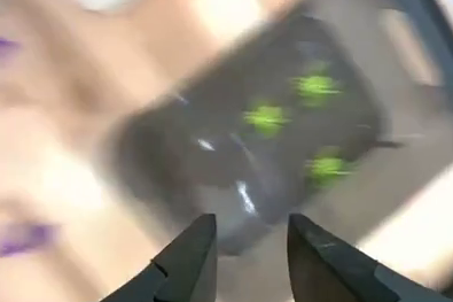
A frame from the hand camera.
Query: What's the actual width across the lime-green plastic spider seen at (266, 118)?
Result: Around 0.025 m across.
